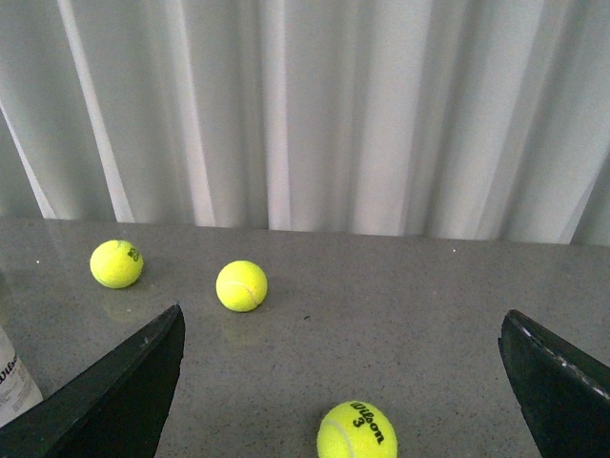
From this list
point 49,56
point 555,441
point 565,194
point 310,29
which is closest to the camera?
point 555,441

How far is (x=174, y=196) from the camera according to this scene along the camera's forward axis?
0.73m

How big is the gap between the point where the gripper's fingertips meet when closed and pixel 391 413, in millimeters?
339

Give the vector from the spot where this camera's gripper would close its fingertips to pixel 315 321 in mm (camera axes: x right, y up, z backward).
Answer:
(5, -93, -401)

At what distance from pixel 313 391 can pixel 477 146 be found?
1.544 ft

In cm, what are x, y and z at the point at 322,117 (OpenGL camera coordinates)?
(2.8, 18.7, -61.3)

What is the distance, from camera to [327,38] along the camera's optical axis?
55.1cm

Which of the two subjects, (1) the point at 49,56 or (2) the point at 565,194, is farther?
(2) the point at 565,194

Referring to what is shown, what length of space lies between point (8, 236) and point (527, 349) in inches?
32.53

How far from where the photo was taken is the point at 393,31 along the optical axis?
21.15 inches

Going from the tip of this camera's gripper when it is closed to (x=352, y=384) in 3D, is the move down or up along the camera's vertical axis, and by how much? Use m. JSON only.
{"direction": "down", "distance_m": 0.143}

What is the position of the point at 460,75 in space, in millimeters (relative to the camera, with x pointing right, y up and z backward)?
(243, 247, -589)

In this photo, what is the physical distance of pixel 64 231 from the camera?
69.1 centimetres

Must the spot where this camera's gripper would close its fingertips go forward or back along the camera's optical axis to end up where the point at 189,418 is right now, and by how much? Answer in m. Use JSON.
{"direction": "forward", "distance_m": 0.280}

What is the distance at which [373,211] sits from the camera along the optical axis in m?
0.70

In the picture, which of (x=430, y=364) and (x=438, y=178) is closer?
(x=430, y=364)

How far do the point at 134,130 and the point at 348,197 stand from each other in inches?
15.31

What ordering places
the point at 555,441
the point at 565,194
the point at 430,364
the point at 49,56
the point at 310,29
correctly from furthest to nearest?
the point at 565,194
the point at 49,56
the point at 310,29
the point at 430,364
the point at 555,441

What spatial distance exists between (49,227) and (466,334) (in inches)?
28.77

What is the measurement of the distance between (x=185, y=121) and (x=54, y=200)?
31.7 cm

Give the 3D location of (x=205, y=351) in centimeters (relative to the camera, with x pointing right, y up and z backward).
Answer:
(-12.0, -14.2, -45.5)

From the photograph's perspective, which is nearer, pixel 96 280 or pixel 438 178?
pixel 96 280

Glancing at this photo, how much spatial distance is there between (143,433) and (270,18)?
1.856 feet

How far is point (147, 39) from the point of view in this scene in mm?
575

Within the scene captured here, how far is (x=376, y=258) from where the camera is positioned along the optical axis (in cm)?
63.3

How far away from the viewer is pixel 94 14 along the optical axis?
53.9cm

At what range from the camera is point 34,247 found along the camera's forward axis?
644 millimetres
